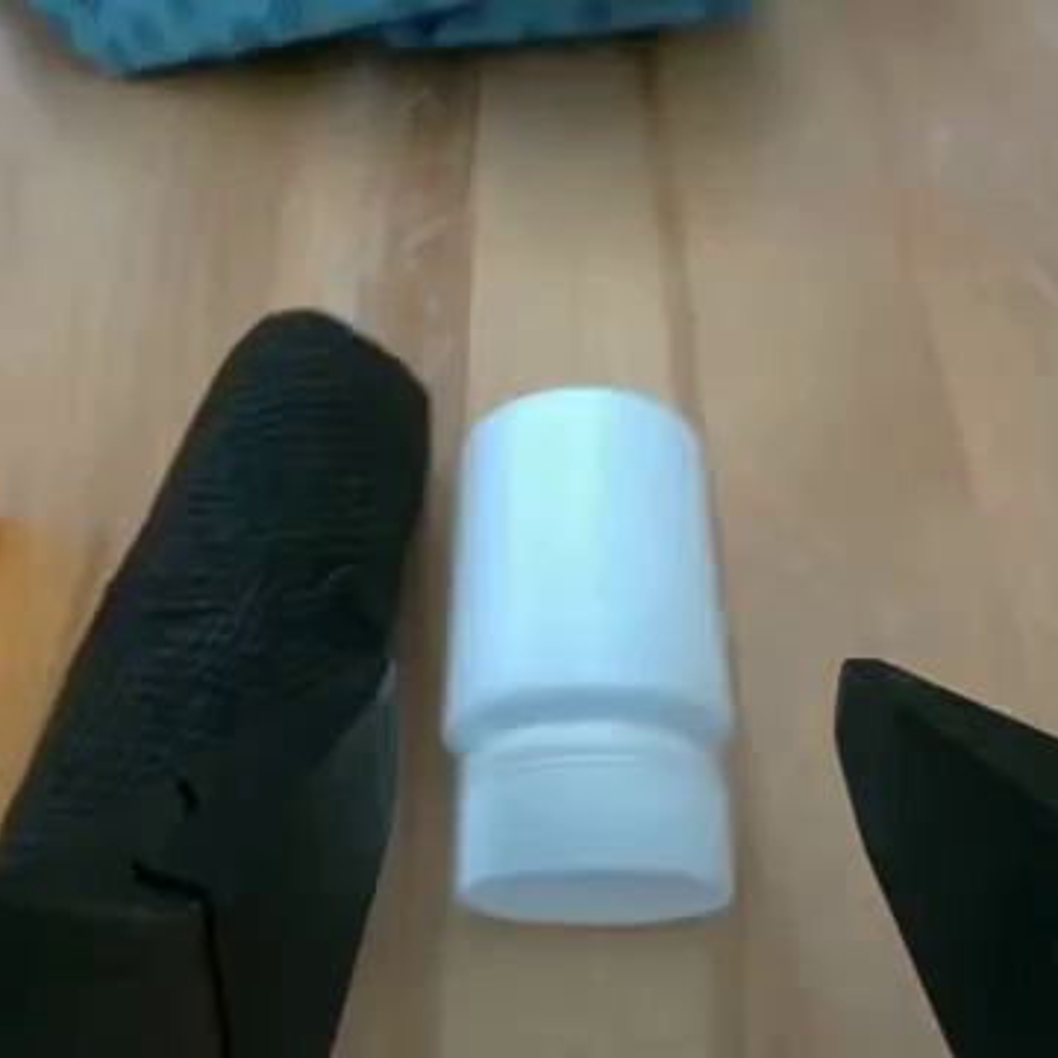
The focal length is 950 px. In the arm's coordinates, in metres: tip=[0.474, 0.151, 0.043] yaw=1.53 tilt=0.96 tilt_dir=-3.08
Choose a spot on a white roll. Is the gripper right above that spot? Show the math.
White roll: at (586, 692)
Going straight down, the gripper lands at: (616, 714)
Offset right in the picture: about -0.004 m
Offset up in the picture: about 0.003 m
Picture right, in the arm's axes = (cos(yaw), sin(yaw)) = (cos(1.53), sin(1.53)) = (0.041, 0.999)
Picture up, in the arm's axes = (-sin(yaw), cos(yaw)) = (-0.999, 0.041)
Move = offset right * picture right + offset up * picture up = -0.004 * (0.041, 0.999) + 0.003 * (-0.999, 0.041) = (-0.003, -0.004) m
New position = tip + move = (0.474, 0.151) + (-0.003, -0.004) = (0.471, 0.147) m
Length of the move = sqrt((-0.003)^2 + (-0.004)^2) = 0.005 m
Lined up (within 0.02 m)? 0.005 < 0.02, so yes
